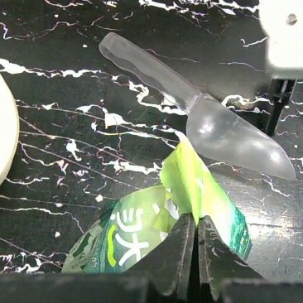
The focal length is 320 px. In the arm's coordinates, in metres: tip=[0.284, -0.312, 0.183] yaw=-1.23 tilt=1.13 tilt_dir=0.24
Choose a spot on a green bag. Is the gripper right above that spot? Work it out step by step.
Green bag: at (150, 228)
Spot straight below the gripper: (160, 244)
Gap right in the image ≈ -0.018 m
Gap up in the image ≈ 0.000 m
Image right, in the arm's axes = (cos(yaw), sin(yaw)) = (cos(-1.23), sin(-1.23)) = (0.334, -0.942)
Image up, in the arm's axes = (-sin(yaw), cos(yaw)) = (0.942, 0.334)
Move = gap right * image right + gap up * image up = -0.018 * (0.334, -0.942) + 0.000 * (0.942, 0.334) = (-0.006, 0.017) m
Goal = tip + move = (0.284, -0.312) + (-0.006, 0.017) = (0.278, -0.295) m
Length of the move = sqrt((-0.006)^2 + 0.017^2) = 0.018 m
Lined up (within 0.02 m)? 0.018 < 0.02, so yes
